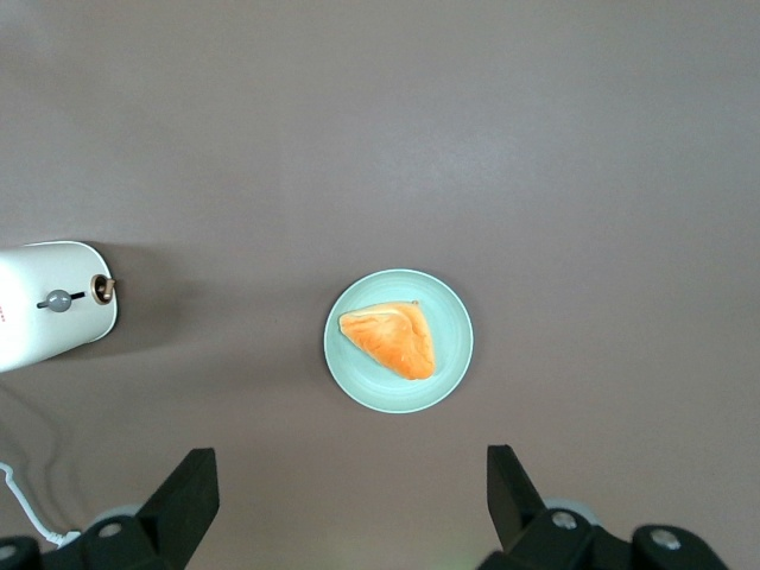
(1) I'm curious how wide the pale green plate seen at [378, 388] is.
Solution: 0.201 m
